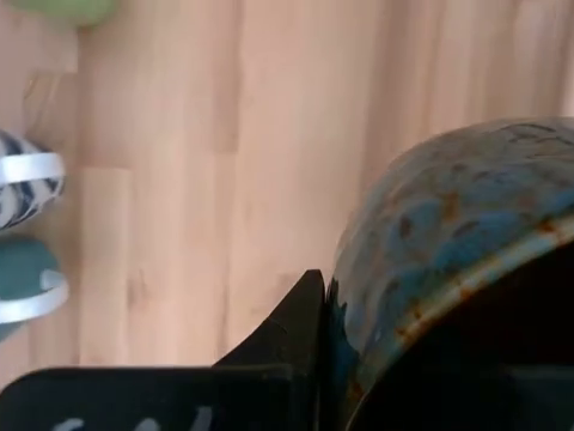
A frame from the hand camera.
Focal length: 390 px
The range from the camera to pixel 1,292 is 28.6 cm.
Checking pixel 500,175 against pixel 191,357, the farther from the camera turns out to be pixel 191,357.
From the camera's viewpoint, the closer of pixel 559,205 and pixel 190,189 is pixel 559,205.
